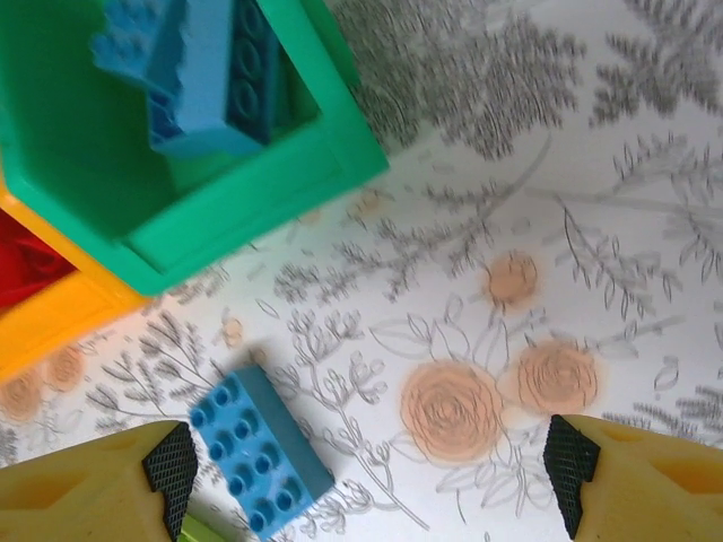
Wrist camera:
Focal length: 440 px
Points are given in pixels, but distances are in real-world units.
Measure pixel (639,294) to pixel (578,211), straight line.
Best guess: 0.035 metres.
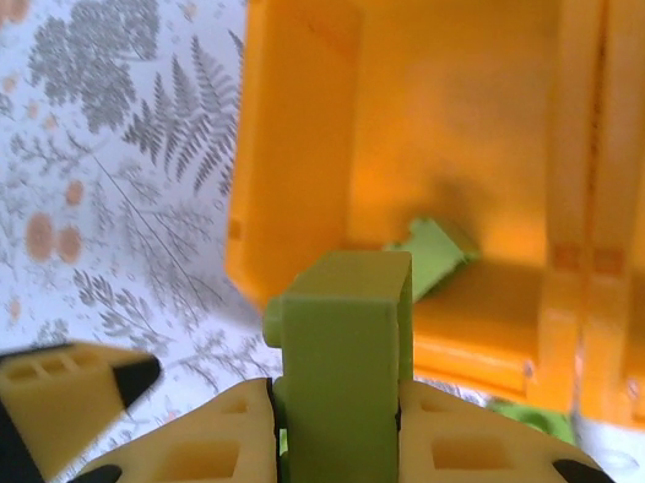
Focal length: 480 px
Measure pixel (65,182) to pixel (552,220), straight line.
Best guess: 0.357 metres.
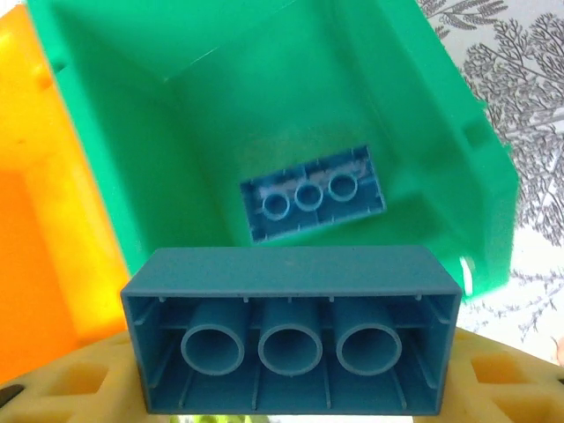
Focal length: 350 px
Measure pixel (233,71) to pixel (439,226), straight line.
Best guess: 0.137 metres.
